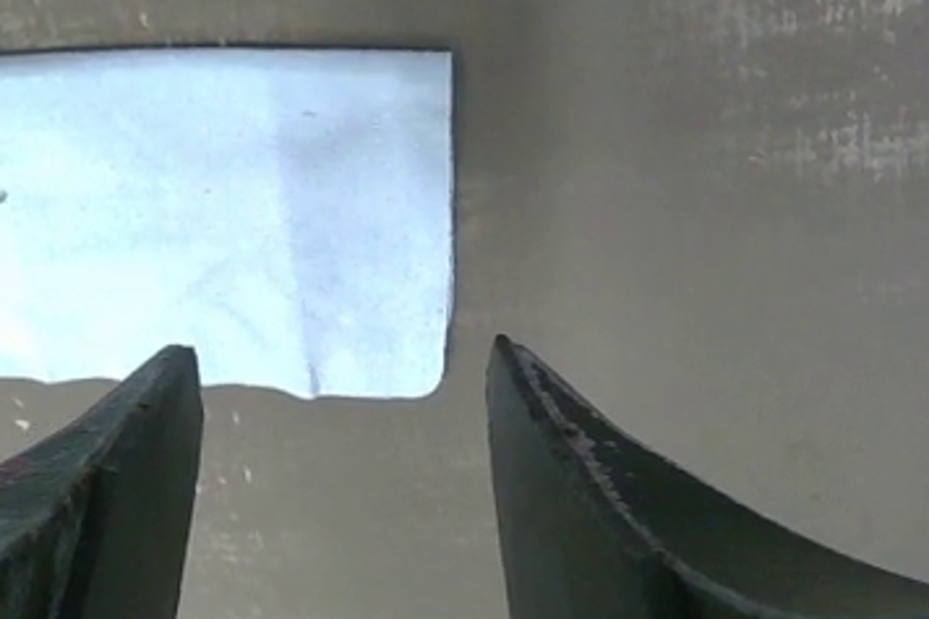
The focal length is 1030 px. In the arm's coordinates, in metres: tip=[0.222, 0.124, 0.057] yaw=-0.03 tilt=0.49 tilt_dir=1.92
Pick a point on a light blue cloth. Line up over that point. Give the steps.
Light blue cloth: at (37, 215)
Going straight down, the gripper lands at: (395, 229)
Offset right in the image ≈ -0.072 m
Offset up in the image ≈ -0.004 m
Image right, in the arm's axes = (cos(yaw), sin(yaw)) = (cos(-0.03), sin(-0.03)) = (1.000, -0.030)
Image up, in the arm's axes = (-sin(yaw), cos(yaw)) = (0.030, 1.000)
Move = offset right · image right + offset up · image up = -0.072 · (1.000, -0.030) + (-0.004) · (0.030, 1.000) = (-0.072, -0.002) m
Target = tip + move = (0.222, 0.124) + (-0.072, -0.002) = (0.150, 0.122) m
Length of the move = √((-0.072)² + (-0.002)²) = 0.072 m
Lined up already (within 0.02 m)? 0.072 ≥ 0.02, so no
